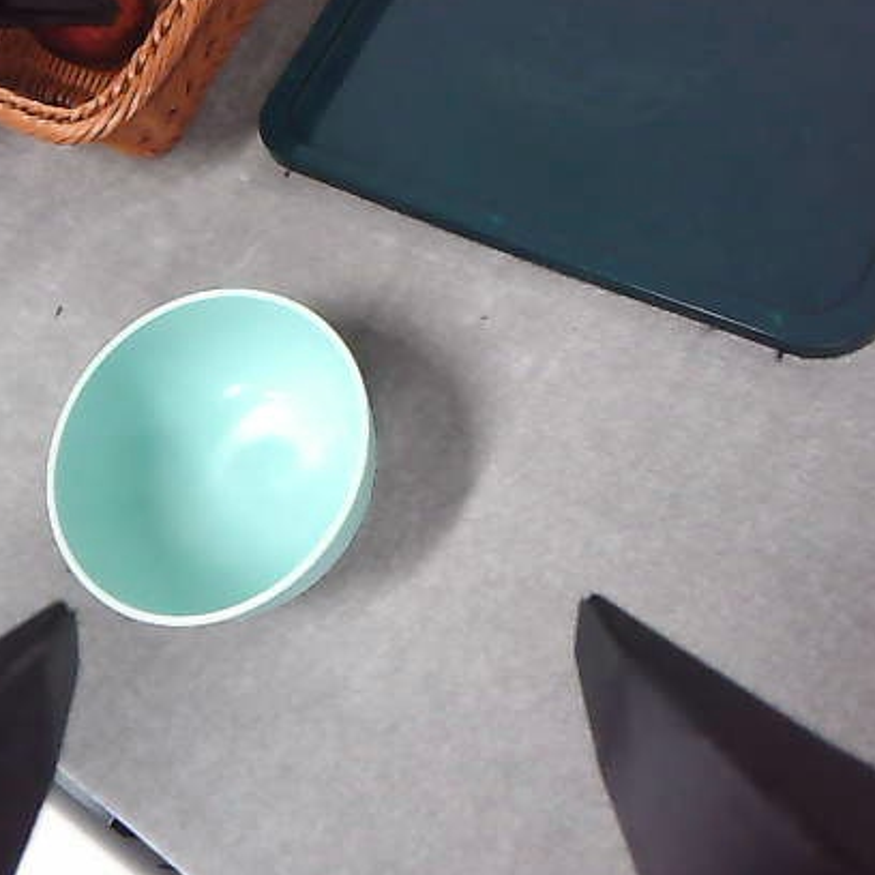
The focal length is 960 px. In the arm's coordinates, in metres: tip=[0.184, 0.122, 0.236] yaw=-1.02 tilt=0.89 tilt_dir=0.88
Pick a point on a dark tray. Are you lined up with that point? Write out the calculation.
Dark tray: pixel (631, 91)
Where the gripper would land if it went straight down: (578, 779)
Gap right in the image ≈ 0.050 m
Gap up in the image ≈ 0.249 m
Image right, in the arm's axes = (cos(yaw), sin(yaw)) = (cos(-1.02), sin(-1.02)) = (0.523, -0.852)
Image up, in the arm's axes = (-sin(yaw), cos(yaw)) = (0.852, 0.523)
Move = gap right * image right + gap up * image up = 0.050 * (0.523, -0.852) + 0.249 * (0.852, 0.523) = (0.238, 0.088) m
Goal = tip + move = (0.184, 0.122) + (0.238, 0.088) = (0.422, 0.210) m
Distance to move = sqrt(0.238^2 + 0.088^2) = 0.254 m
Lined up (within 0.02 m)? 0.254 >= 0.02, so no
